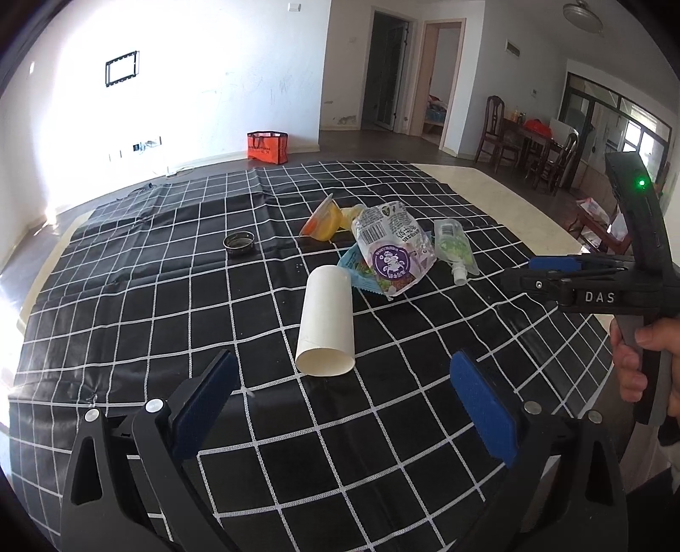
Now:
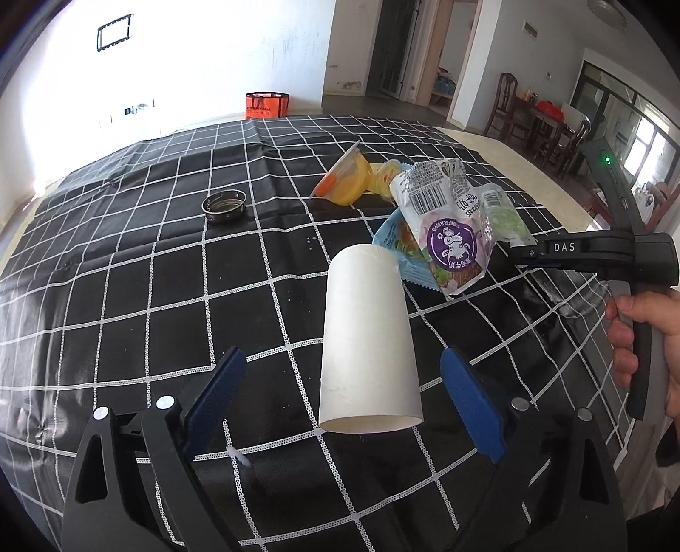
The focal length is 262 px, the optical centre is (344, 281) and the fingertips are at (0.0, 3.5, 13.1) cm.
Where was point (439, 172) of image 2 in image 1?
[380, 214]
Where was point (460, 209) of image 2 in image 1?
[398, 237]
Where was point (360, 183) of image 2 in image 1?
[333, 224]
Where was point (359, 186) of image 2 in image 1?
[332, 226]
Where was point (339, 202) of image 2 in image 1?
[320, 238]
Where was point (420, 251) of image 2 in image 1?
[369, 268]
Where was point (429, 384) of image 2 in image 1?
[370, 351]
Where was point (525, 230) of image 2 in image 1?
[468, 254]
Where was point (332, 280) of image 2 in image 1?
[307, 289]
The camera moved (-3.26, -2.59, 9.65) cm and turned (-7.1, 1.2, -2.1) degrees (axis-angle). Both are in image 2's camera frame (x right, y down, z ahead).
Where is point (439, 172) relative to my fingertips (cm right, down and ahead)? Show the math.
Match in image 1: (380, 214)
Lens distortion: too large to triangulate
Estimated depth ≈ 17.2 cm
Right of the camera ≈ 7.0 cm
Down from the camera ≈ -8.0 cm
From the fingertips = (right, down, depth) − fingertips = (7.0, -8.0, 17.2) − (0.0, 3.5, 13.1) = (7.0, -11.5, 4.1) cm
Between the fingers? no
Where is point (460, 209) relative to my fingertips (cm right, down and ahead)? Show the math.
Match in image 1: (398, 237)
Lens distortion: too large to triangulate
Estimated depth ≈ 18.6 cm
Right of the camera ≈ 9.1 cm
Down from the camera ≈ -5.7 cm
From the fingertips = (right, down, depth) − fingertips = (9.1, -5.7, 18.6) − (0.0, 3.5, 13.1) = (9.1, -9.2, 5.5) cm
Between the fingers? no
